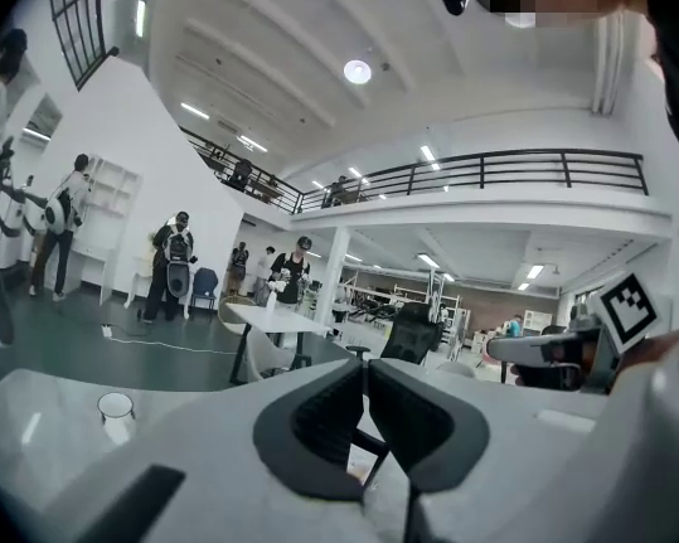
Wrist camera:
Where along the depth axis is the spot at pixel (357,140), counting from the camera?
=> 4.81 m.
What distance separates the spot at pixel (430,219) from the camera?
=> 2.69 m.
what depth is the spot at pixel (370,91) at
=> 4.18 m.
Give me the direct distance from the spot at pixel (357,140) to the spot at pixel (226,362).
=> 5.86 m.
